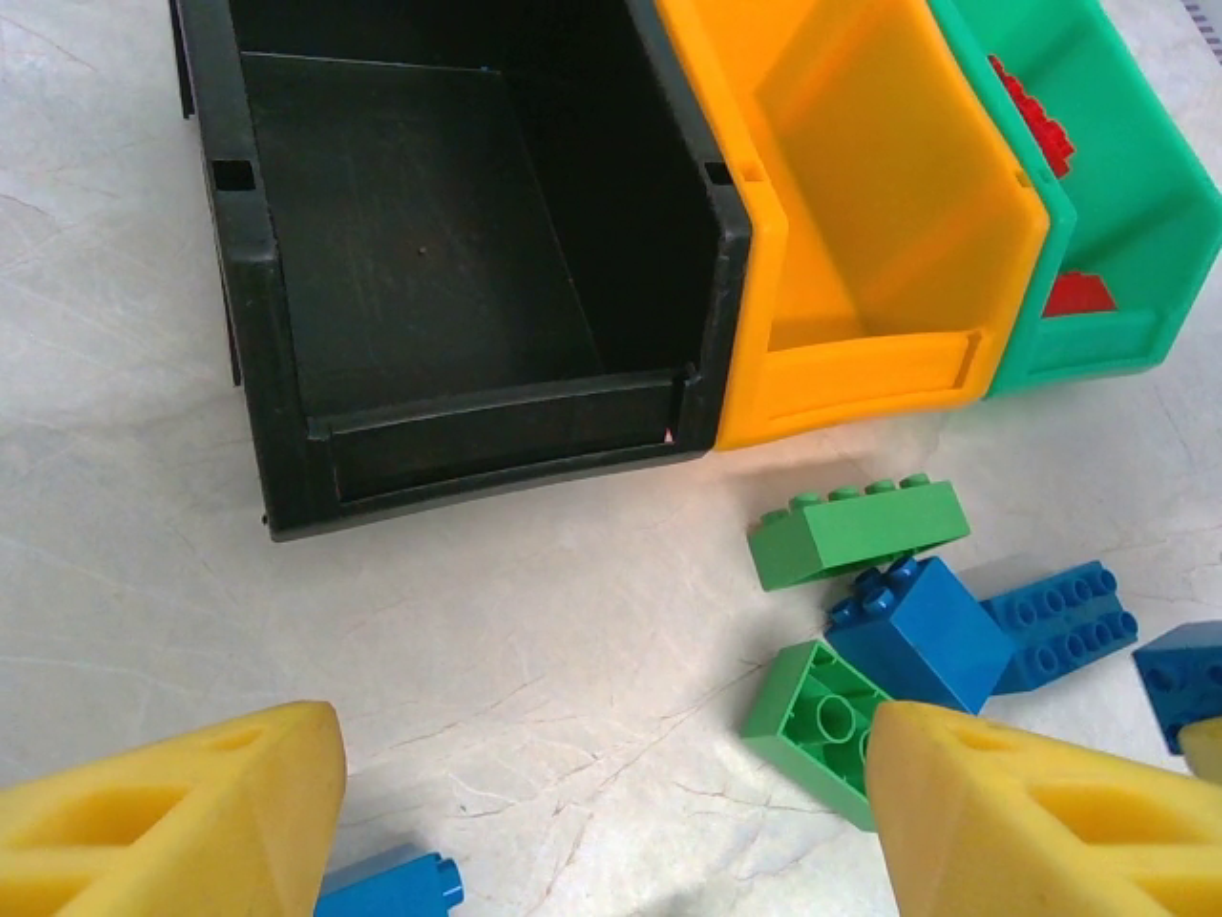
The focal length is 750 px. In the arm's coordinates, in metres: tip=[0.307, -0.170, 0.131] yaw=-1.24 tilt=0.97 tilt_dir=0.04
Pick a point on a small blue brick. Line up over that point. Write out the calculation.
Small blue brick: pixel (392, 889)
Where the gripper would land: (431, 787)
Offset right in the image ≈ -0.010 m
Offset up in the image ≈ -0.021 m
Image right, in the arm's axes = (cos(yaw), sin(yaw)) = (cos(-1.24), sin(-1.24)) = (0.325, -0.946)
Image up, in the arm's axes = (-sin(yaw), cos(yaw)) = (0.946, 0.325)
Move = offset right · image right + offset up · image up = -0.010 · (0.325, -0.946) + (-0.021) · (0.946, 0.325) = (-0.023, 0.003) m
Target = tip + move = (0.307, -0.170) + (-0.023, 0.003) = (0.284, -0.167) m
Distance to move = √((-0.023)² + 0.003²) = 0.023 m
Lined up to begin with (within 0.02 m)? 0.023 ≥ 0.02, so no
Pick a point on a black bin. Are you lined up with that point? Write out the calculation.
Black bin: pixel (478, 411)
Where the gripper would land: (431, 787)
Offset right in the image ≈ -0.007 m (measured in the arm's xy plane; from this camera angle, the point appears right of the landing spot)
Offset up in the image ≈ 0.079 m
Image right, in the arm's axes = (cos(yaw), sin(yaw)) = (cos(-1.24), sin(-1.24)) = (0.325, -0.946)
Image up, in the arm's axes = (-sin(yaw), cos(yaw)) = (0.946, 0.325)
Move = offset right · image right + offset up · image up = -0.007 · (0.325, -0.946) + 0.079 · (0.946, 0.325) = (0.072, 0.032) m
Target = tip + move = (0.307, -0.170) + (0.072, 0.032) = (0.379, -0.138) m
Distance to move = √(0.072² + 0.032²) = 0.079 m
Lined up (within 0.02 m)? 0.079 ≥ 0.02, so no
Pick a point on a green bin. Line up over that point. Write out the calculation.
Green bin: pixel (1127, 211)
Where the gripper would land: (431, 787)
Offset right in the image ≈ 0.263 m
Offset up in the image ≈ 0.228 m
Image right, in the arm's axes = (cos(yaw), sin(yaw)) = (cos(-1.24), sin(-1.24)) = (0.325, -0.946)
Image up, in the arm's axes = (-sin(yaw), cos(yaw)) = (0.946, 0.325)
Move = offset right · image right + offset up · image up = 0.263 · (0.325, -0.946) + 0.228 · (0.946, 0.325) = (0.301, -0.175) m
Target = tip + move = (0.307, -0.170) + (0.301, -0.175) = (0.608, -0.345) m
Distance to move = √(0.301² + (-0.175)²) = 0.348 m
Lined up to begin with (within 0.02 m)? 0.348 ≥ 0.02, so no
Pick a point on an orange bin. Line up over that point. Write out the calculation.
Orange bin: pixel (869, 363)
Where the gripper would land: (431, 787)
Offset right in the image ≈ 0.116 m
Offset up in the image ≈ 0.122 m
Image right, in the arm's axes = (cos(yaw), sin(yaw)) = (cos(-1.24), sin(-1.24)) = (0.325, -0.946)
Image up, in the arm's axes = (-sin(yaw), cos(yaw)) = (0.946, 0.325)
Move = offset right · image right + offset up · image up = 0.116 · (0.325, -0.946) + 0.122 · (0.946, 0.325) = (0.153, -0.070) m
Target = tip + move = (0.307, -0.170) + (0.153, -0.070) = (0.460, -0.240) m
Distance to move = √(0.153² + (-0.070)²) = 0.168 m
Lined up to begin with (within 0.02 m)? 0.168 ≥ 0.02, so no
